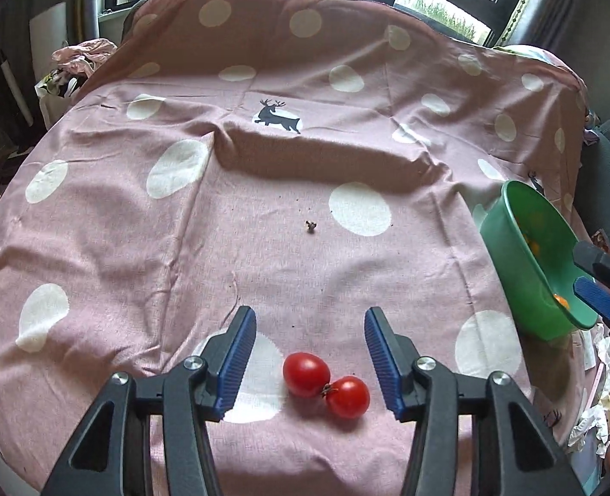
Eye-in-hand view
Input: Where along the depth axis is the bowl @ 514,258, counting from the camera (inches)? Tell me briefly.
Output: Somewhere near 7.1 inches.
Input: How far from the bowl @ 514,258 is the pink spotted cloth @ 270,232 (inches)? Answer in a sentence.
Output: I'd say 8.7 inches.
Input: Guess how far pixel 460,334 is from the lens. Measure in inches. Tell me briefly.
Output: Around 7.3 inches.
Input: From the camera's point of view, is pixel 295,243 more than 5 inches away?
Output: yes
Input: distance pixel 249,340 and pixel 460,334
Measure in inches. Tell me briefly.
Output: Around 6.9 inches, point to point.
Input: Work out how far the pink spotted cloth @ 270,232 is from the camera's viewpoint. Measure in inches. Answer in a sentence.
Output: The camera is 8.7 inches from the pink spotted cloth @ 270,232.
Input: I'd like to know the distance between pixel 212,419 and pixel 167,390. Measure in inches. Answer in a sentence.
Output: I'd say 0.6 inches.
